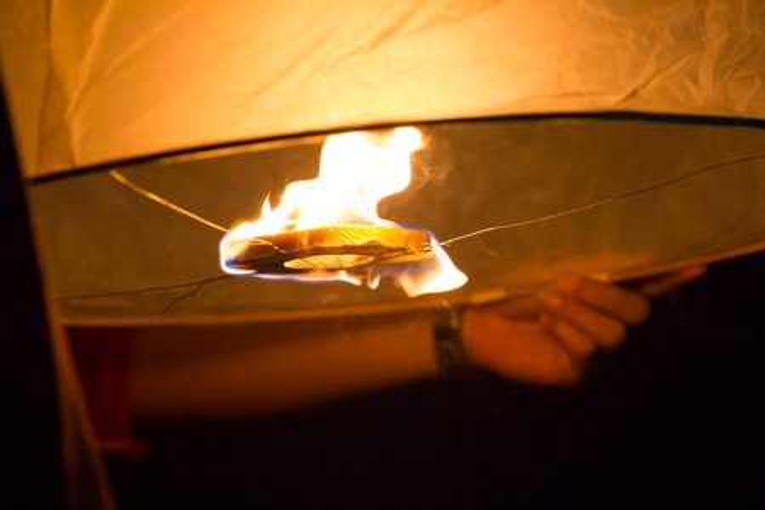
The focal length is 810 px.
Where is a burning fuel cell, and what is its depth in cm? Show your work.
Position in the image: (344, 223)
Edge pixels: (221, 243), (429, 233)
Apparent size = sqrt((429 - 221)**2 + (243 - 233)**2) = 208 px
True size ~ 10.0 cm
Distance from the camera = focal length * true size / apparent size = 810 * 10.0 / 208 = 38.9 cm
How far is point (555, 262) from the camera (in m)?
0.53
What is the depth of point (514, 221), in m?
0.54
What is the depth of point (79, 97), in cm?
30.0
